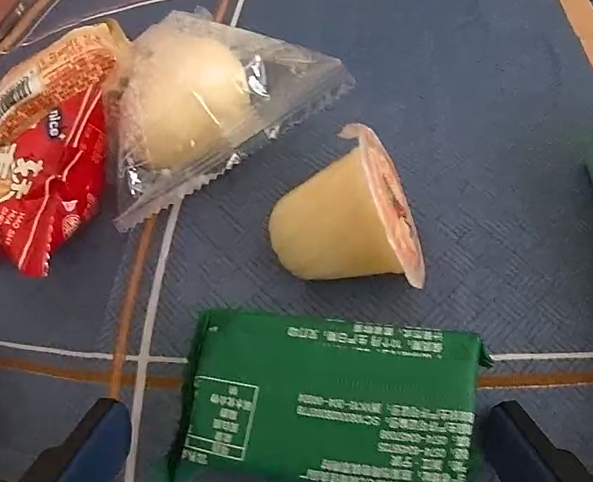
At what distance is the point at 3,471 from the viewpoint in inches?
4.34

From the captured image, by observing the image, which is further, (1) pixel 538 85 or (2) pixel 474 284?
(1) pixel 538 85

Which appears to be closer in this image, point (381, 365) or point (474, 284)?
point (381, 365)

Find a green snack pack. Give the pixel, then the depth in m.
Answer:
[331,399], 0.090 m

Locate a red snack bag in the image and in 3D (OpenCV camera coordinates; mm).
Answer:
(47, 184), at (-83, -20, 124)

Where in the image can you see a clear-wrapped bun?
[193,100]

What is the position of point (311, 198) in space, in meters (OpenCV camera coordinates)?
(0.004, -0.012, 0.114)

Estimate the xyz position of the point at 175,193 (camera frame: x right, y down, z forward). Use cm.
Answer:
(-3.7, -1.5, 12.9)

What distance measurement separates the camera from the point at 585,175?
13.7cm

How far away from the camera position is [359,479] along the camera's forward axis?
0.082 metres

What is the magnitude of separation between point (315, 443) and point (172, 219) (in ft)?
0.319

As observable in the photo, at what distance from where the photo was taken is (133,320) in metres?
0.134

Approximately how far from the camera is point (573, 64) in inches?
6.58

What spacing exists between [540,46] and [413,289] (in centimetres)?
15.2

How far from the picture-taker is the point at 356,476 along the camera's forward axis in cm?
8.2

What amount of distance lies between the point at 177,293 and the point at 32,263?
1.95 inches

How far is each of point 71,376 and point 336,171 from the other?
0.109m

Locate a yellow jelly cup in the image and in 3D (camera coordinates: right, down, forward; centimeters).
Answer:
[338, 218], at (1.1, -0.6, 10.7)

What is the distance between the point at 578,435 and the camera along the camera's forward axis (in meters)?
0.095

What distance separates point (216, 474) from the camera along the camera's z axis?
0.347 ft

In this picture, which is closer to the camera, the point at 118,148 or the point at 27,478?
the point at 27,478
